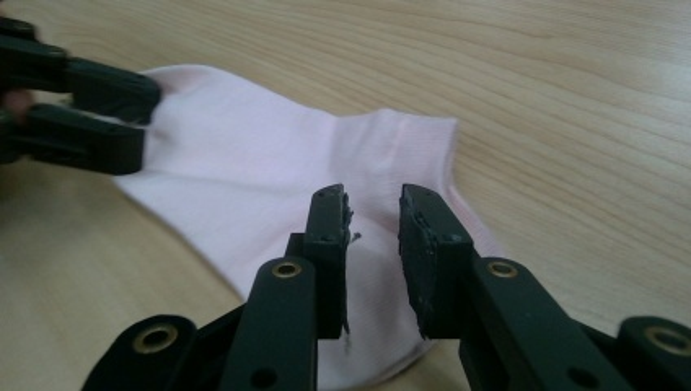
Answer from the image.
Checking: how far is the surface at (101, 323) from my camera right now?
13.2 centimeters
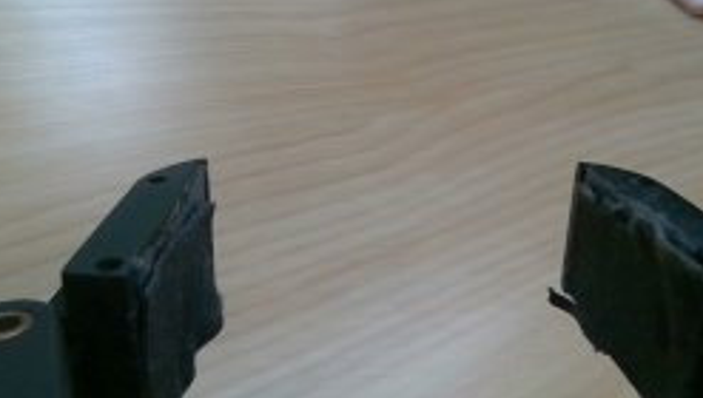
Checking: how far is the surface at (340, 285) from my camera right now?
16.2 centimeters
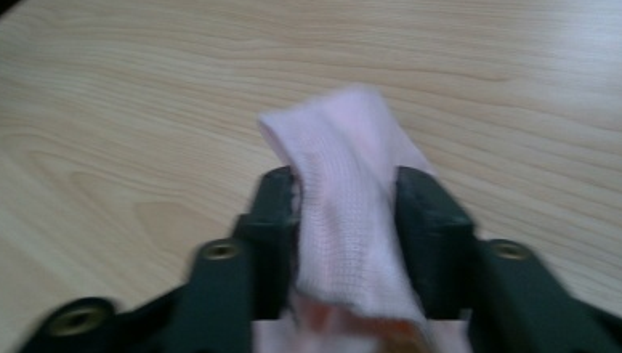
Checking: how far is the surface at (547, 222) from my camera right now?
12.8 centimeters
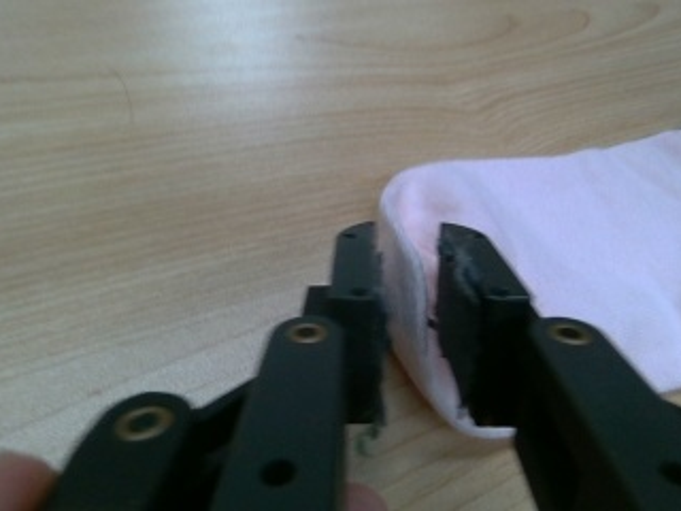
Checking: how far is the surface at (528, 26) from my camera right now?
19.5 centimeters
